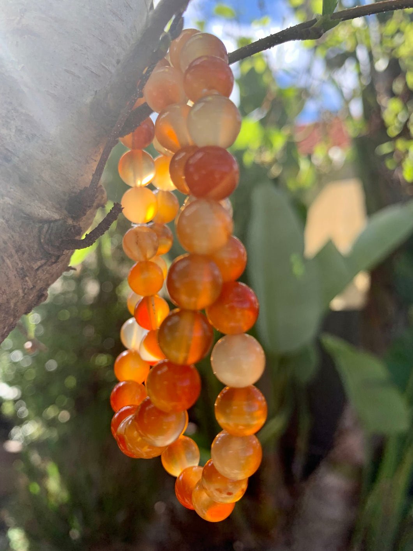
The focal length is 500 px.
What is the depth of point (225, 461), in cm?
9.4
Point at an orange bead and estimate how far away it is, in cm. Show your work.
Position in the image: (193, 281)
Edges: (179, 256), (206, 305)
Apparent size = sqrt((206 - 179)**2 + (305 - 256)**2) = 56 px
Real size ~ 1.0 cm
Distance = focal length * real size / apparent size = 500 * 1.0 / 56 = 8.9 cm
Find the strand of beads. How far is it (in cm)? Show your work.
Position in the image: (190, 284)
Edges: (183, 32), (200, 515)
Apparent size = sqrt((200 - 183)**2 + (515 - 32)**2) = 483 px
Real size ~ 9.1 cm
Distance = focal length * real size / apparent size = 500 * 9.1 / 483 = 9.4 cm
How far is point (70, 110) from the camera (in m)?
0.096
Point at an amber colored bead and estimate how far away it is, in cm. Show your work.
Position in the image: (203, 226)
Edges: (179, 241), (227, 213)
Apparent size = sqrt((227 - 179)**2 + (241 - 213)**2) = 56 px
Real size ~ 1.0 cm
Distance = focal length * real size / apparent size = 500 * 1.0 / 56 = 8.9 cm
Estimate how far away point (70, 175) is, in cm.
9.8
